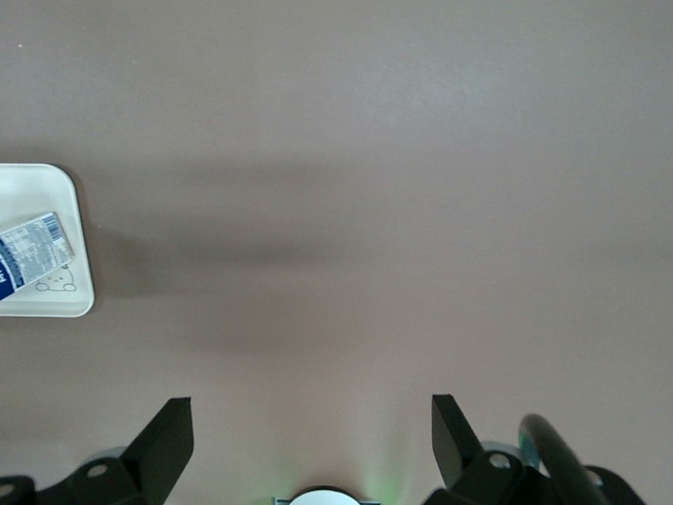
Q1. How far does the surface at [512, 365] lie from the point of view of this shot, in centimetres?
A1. 60.3 centimetres

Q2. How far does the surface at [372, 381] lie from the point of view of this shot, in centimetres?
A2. 61.8 centimetres

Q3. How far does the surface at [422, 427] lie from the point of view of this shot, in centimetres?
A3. 64.1 centimetres

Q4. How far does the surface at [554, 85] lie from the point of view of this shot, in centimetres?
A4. 48.5 centimetres

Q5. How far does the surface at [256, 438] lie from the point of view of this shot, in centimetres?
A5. 65.8 centimetres

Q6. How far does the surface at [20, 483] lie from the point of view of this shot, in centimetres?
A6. 9.8 centimetres

